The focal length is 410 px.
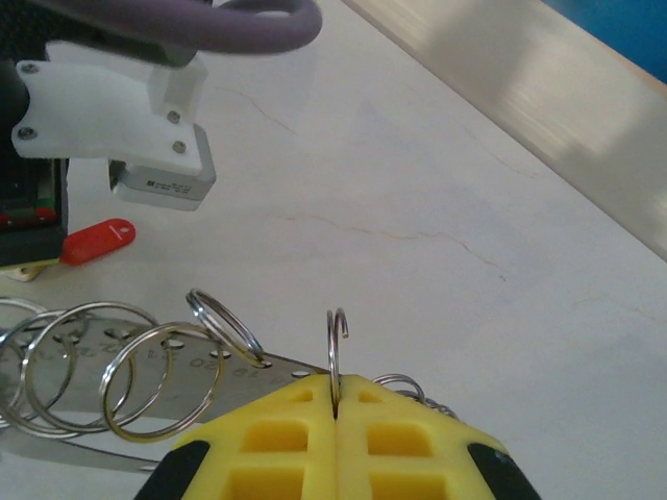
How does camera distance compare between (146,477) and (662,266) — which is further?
(662,266)

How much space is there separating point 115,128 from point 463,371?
0.844 feet

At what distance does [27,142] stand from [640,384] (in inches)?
17.20

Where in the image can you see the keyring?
[332, 344]

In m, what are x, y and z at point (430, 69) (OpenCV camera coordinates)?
(0.144, -0.262, 0.591)

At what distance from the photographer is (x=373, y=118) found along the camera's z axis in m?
0.446

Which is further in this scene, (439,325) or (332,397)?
(439,325)

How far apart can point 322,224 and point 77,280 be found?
0.173 metres

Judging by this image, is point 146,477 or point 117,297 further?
point 117,297

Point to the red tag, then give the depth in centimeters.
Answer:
(99, 240), 24.9 centimeters

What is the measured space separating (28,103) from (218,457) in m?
0.148

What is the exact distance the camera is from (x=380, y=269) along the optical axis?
32.0 centimetres

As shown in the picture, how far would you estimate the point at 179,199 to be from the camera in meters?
0.191

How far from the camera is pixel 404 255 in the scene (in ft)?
1.106

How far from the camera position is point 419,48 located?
59.5 cm

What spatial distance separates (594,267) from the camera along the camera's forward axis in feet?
1.354

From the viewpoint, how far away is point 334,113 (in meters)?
0.427

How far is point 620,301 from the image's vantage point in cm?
39.3

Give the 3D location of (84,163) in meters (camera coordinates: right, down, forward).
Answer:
(-0.177, -0.063, 0.291)
